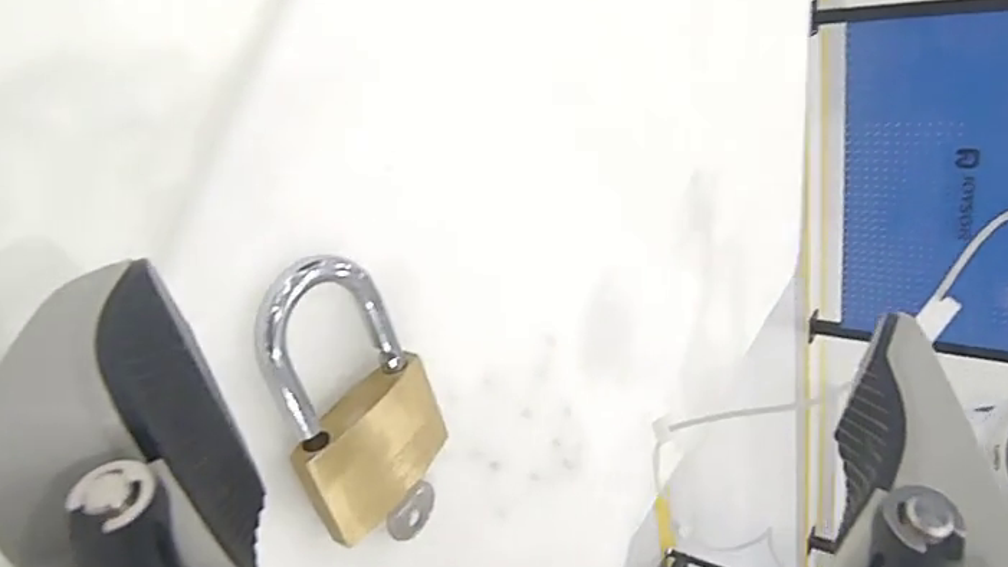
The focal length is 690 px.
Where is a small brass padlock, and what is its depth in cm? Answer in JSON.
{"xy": [361, 461], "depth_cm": 18.8}
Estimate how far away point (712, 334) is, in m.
0.464
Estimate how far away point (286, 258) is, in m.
0.170
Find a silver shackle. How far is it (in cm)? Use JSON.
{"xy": [317, 271], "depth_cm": 17.4}
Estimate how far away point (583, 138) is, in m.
0.277
